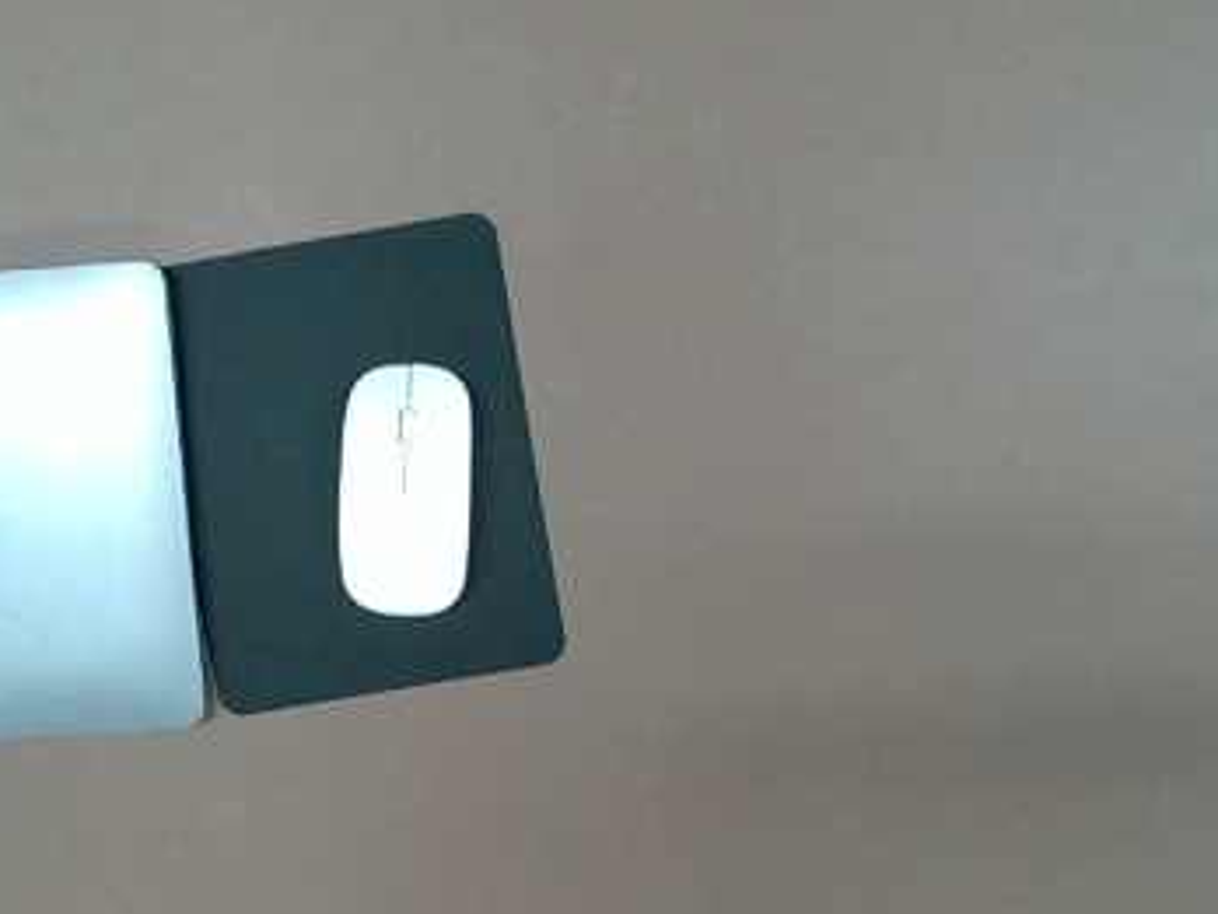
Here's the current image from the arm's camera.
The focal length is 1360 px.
Input: In an unaltered print of this photo, which half, right or left, should you tell a friend to check for the white mouse?
Output: Left
Input: Pushed sideways the short way to the frame's border, which border does the white mouse hit, right or left?
Output: Left
